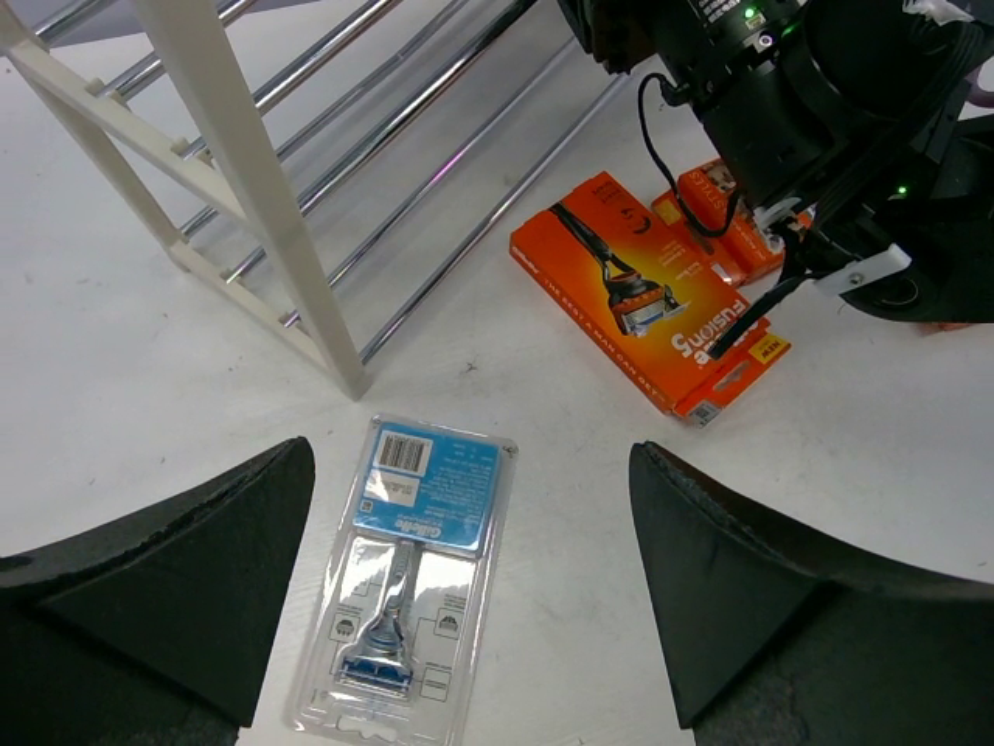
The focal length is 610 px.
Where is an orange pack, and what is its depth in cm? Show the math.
Pixel: (637, 288)
Edge pixels: (557, 203), (740, 392)
Apparent size = √((740 − 557)² + (392 − 203)²) = 263 px
True size ≈ 19.3 cm
Distance from the camera = focal length × true size / apparent size = 610 × 19.3 / 263 = 44.8 cm
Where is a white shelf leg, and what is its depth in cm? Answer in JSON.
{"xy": [184, 30], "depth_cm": 16.6}
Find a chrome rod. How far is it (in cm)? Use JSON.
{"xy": [612, 89], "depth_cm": 54.2}
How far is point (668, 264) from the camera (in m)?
0.45
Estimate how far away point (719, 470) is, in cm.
41.7
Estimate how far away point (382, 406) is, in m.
0.43
